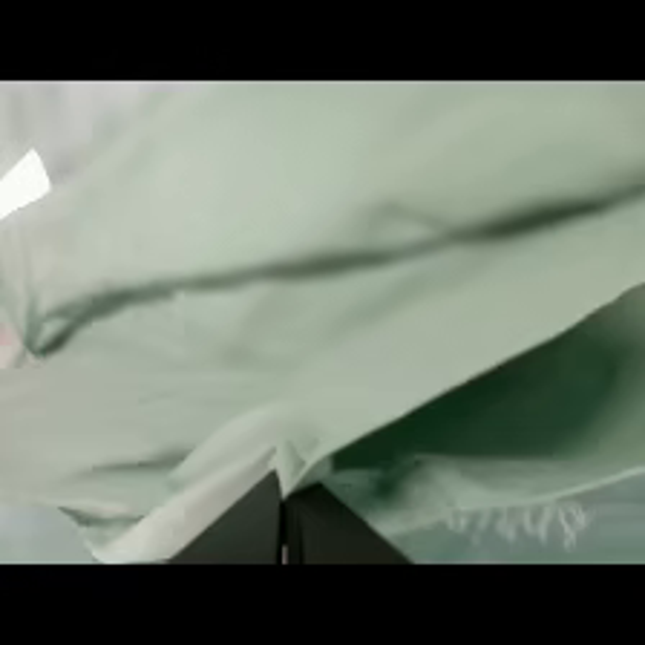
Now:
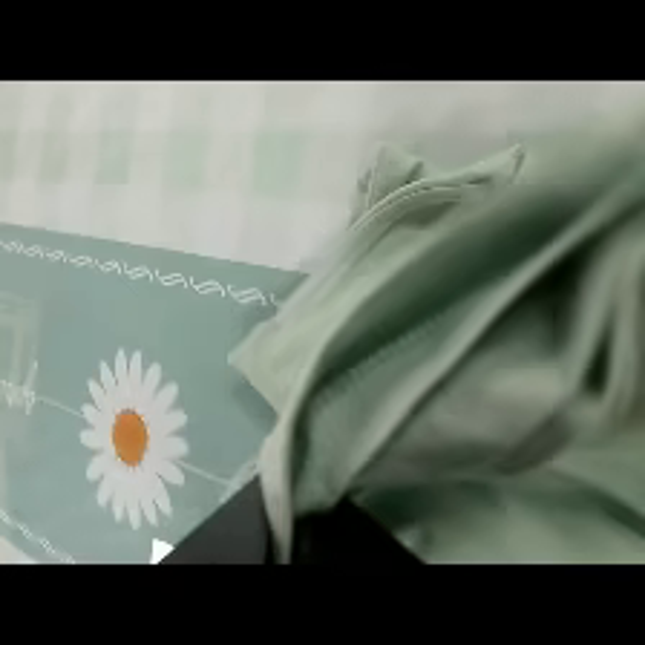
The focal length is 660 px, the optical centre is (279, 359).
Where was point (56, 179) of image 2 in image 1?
out of view
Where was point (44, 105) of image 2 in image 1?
out of view
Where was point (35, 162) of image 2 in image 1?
out of view
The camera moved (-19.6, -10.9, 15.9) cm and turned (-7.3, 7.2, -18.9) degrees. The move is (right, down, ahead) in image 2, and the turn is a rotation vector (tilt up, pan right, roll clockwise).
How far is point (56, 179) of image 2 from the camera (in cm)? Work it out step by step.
Same point in image 1: out of view, so can't triangulate
Depth by eye ≈ 53.7 cm
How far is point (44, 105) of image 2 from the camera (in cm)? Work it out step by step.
Same point in image 1: out of view, so can't triangulate
Depth by eye ≈ 54.9 cm
